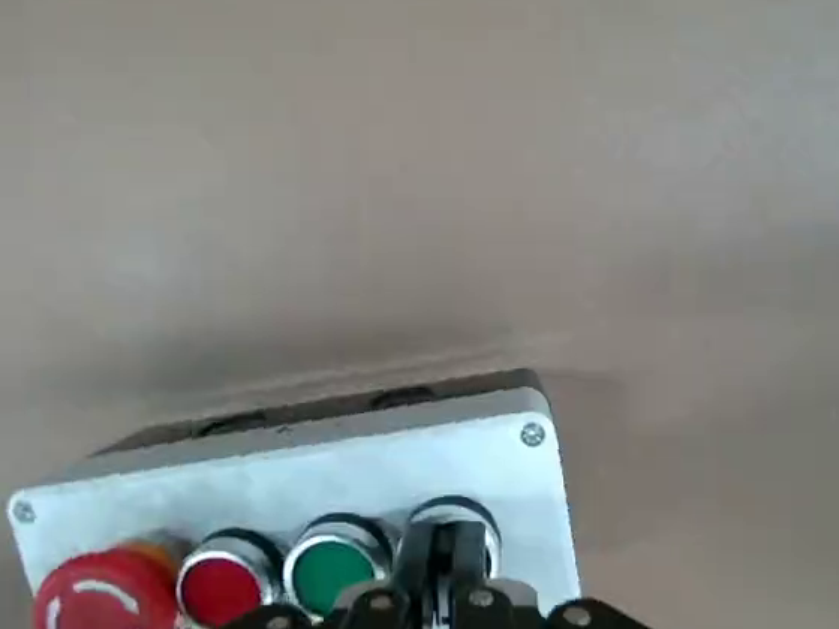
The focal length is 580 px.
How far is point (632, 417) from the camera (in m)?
0.233
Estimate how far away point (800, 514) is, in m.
0.236
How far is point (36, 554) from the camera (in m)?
0.177
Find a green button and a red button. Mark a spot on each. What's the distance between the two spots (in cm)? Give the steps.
Green button: pixel (327, 566), depth ≈ 16.0 cm
Red button: pixel (105, 610), depth ≈ 15.6 cm
Difference in the image plane ≈ 6.0 cm
Depth difference = 16.0 − 15.6 = 0.4 cm
Total distance = √(difference in the image plane² + depth difference²) = √(6.0² + 0.4²) = 6.0 cm
